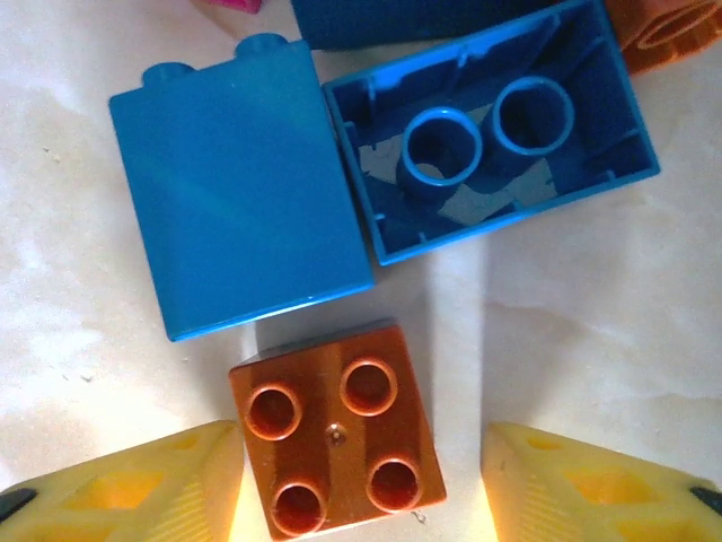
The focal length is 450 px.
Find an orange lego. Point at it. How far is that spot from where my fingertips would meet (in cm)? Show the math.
Where the fingertips would meet: at (364, 443), depth ≈ 9.3 cm
Orange lego: at (336, 431), depth ≈ 7.5 cm
Forward = object depth - fingertip depth = 7.5 - 9.3 = -1.8 cm
Right of the fingertips ≈ -0.5 cm
Down from the fingertips ≈ -0.9 cm
Straight-line distance = √(forward² + right² + down²) = √((-1.8)² + (-0.5)² + (-0.9)²) = 2.1 cm
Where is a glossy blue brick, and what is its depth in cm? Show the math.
Location: (252, 232)
Opposite edges: (204, 69), (272, 312)
Size in pixels = √((272 - 204)² + (312 - 69)²) = 252 px
True size ≈ 3.8 cm
Depth = focal length · true size / size in pixels = 450 · 3.8 / 252 = 6.8 cm
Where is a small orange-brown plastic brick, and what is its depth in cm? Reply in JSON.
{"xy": [660, 33], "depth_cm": 8.1}
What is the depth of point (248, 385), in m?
0.077
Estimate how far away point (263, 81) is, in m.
0.065
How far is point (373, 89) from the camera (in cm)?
7.5
